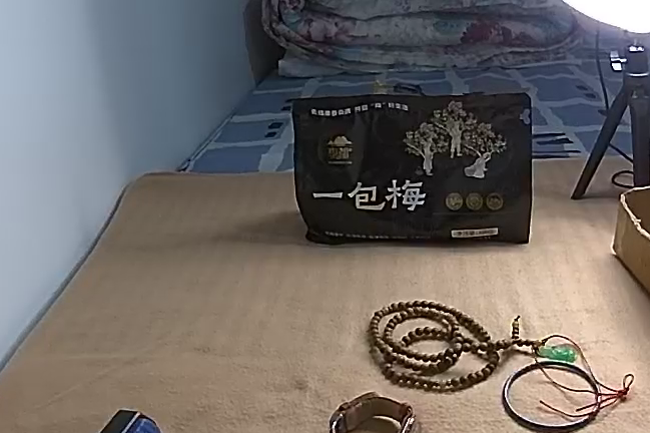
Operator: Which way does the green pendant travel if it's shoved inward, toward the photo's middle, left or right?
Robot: left
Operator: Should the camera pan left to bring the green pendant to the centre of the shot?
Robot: no
